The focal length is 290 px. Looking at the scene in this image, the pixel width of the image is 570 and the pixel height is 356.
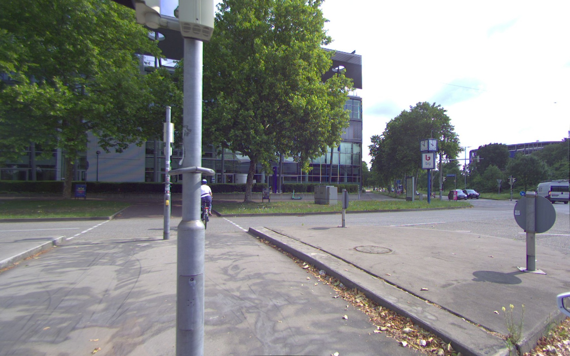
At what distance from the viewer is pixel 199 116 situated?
60.2 ft

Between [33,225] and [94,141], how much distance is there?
21.3 ft

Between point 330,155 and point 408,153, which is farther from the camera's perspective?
point 408,153

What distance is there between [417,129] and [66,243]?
165 ft

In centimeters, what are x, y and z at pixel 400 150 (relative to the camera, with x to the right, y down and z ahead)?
(1900, -484, 4921)

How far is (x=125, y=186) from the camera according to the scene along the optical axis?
2712 cm

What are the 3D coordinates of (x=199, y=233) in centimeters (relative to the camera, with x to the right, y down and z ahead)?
(-298, 172, 990)

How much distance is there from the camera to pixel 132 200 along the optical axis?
22382 mm

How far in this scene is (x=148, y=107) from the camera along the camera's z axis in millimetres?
17267

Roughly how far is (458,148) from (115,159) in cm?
5096

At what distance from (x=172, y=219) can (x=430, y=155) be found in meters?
21.3

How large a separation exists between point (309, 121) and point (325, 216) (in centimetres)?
690

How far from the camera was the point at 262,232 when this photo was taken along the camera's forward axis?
32.1ft

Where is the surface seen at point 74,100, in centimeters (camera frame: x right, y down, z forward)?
(-1121, -405, 1543)

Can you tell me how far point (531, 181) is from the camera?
6599 cm

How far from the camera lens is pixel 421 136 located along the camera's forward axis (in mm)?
48737

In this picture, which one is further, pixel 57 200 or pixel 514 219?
pixel 57 200

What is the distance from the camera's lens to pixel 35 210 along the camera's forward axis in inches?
616

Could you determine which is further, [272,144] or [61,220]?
[272,144]

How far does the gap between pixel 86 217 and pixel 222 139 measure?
8.25 m

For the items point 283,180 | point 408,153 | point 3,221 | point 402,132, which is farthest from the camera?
point 402,132

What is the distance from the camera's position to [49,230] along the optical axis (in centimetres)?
1051

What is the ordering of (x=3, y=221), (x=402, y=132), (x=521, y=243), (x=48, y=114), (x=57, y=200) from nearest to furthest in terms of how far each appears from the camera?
(x=521, y=243) < (x=3, y=221) < (x=48, y=114) < (x=57, y=200) < (x=402, y=132)
